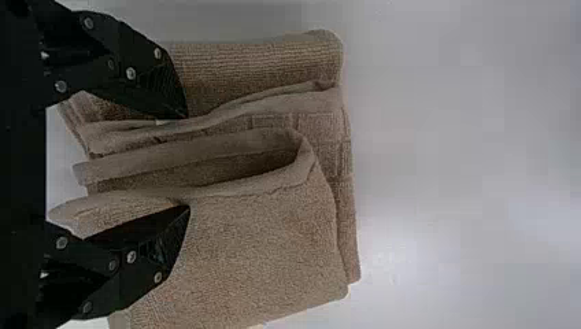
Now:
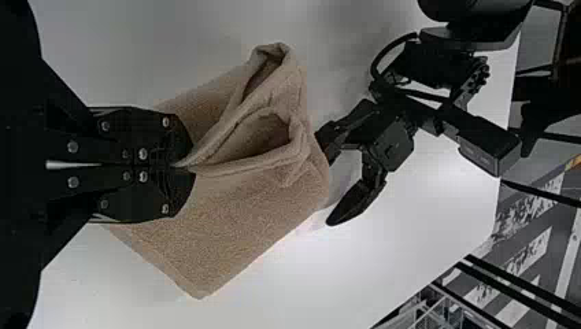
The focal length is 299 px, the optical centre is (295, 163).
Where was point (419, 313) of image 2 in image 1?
out of view
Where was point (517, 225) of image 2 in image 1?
out of view
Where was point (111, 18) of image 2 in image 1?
out of view
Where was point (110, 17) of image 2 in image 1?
out of view
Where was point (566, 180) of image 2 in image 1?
out of view
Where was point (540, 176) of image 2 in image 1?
out of view
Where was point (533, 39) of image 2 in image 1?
out of view
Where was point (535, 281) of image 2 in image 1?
out of view
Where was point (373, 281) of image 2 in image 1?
out of view
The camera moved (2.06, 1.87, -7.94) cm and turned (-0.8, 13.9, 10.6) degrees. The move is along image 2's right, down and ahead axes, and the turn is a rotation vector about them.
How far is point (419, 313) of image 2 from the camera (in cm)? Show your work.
In image 1: out of view, so can't triangulate
Depth by eye ≈ 201.0 cm
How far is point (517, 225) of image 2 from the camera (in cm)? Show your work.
In image 1: out of view, so can't triangulate
Depth by eye ≈ 302.5 cm
